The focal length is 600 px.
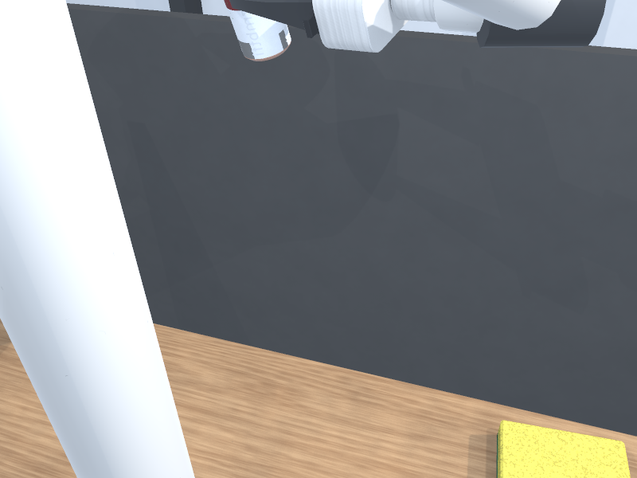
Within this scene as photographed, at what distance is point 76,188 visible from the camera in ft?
0.62

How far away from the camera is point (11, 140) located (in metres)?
0.17

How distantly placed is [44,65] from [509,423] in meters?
0.49

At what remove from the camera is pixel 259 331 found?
3.554 ft

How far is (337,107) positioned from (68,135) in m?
0.60

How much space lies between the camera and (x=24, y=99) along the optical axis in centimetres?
16.8

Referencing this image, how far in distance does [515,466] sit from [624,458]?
0.09 m

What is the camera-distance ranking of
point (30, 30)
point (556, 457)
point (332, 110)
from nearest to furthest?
point (30, 30), point (556, 457), point (332, 110)

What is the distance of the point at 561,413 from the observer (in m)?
0.97

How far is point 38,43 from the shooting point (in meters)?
0.17

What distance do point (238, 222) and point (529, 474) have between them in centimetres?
57.7

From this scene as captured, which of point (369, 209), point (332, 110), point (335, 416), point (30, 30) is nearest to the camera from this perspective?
point (30, 30)

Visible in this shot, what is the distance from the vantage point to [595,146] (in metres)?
0.69

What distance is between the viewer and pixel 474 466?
0.53m

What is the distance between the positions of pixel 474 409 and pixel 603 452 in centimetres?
11.5

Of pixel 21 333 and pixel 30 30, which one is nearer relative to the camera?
pixel 30 30

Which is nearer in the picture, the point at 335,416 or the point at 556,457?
the point at 556,457

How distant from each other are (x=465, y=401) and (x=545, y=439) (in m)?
0.08

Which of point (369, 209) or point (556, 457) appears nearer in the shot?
point (556, 457)

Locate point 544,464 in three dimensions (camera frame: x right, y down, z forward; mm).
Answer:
(189, 189, 500)

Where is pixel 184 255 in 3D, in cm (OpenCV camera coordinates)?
(-23.0, 2.8, 102.1)

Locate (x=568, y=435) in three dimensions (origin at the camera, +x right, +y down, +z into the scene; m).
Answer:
(0.218, 0.171, 0.521)

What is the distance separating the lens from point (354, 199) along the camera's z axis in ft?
2.75
